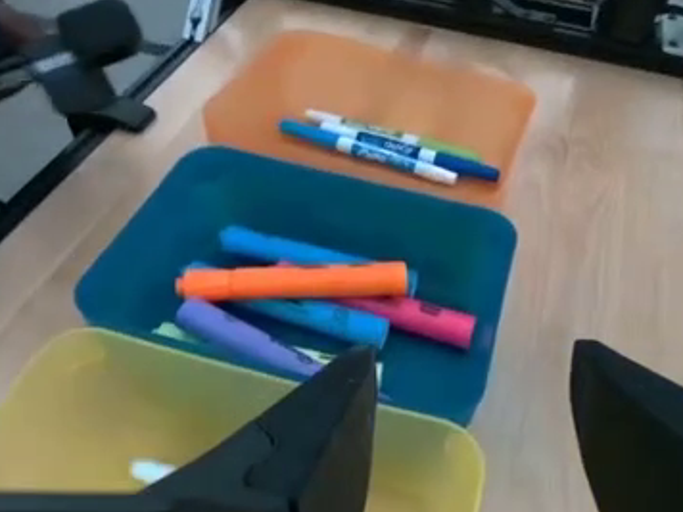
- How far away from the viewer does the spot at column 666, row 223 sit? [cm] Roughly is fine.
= 41
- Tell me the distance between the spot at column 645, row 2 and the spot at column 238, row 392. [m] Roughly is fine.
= 0.48
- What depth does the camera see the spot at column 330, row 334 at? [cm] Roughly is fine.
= 33
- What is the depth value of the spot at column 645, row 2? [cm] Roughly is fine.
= 51
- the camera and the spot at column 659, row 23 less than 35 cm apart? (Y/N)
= N.
